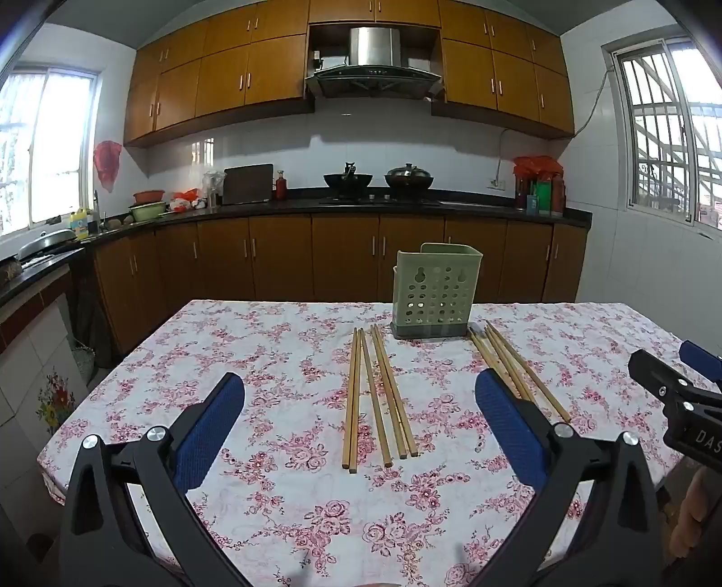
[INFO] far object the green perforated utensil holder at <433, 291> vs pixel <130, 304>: Pixel <130, 304>
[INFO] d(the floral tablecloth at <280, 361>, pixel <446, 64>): 1.99 metres
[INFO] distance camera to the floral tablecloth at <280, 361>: 0.38 metres
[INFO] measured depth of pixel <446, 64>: 1.32 metres
